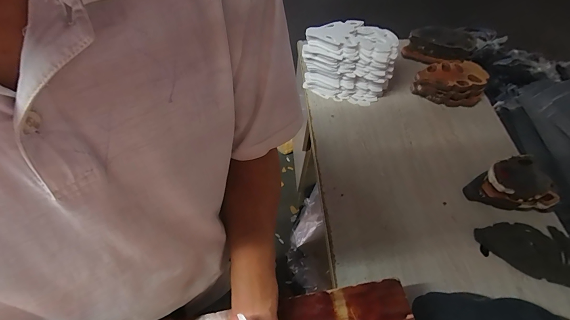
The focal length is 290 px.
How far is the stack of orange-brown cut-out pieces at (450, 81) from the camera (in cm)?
89.4
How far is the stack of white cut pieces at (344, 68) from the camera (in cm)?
83.3
